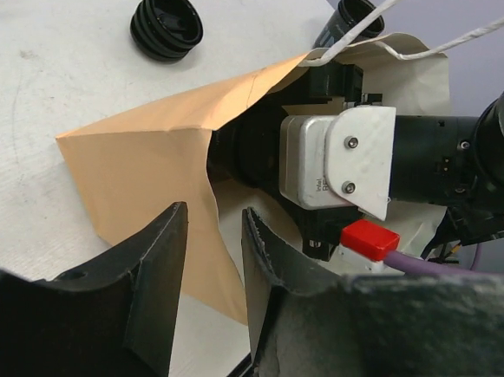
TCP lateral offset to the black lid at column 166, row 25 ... left by 79 millimetres
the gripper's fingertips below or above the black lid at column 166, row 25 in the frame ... below
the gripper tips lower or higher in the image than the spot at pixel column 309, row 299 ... higher
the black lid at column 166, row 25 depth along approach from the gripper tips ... 360 millimetres
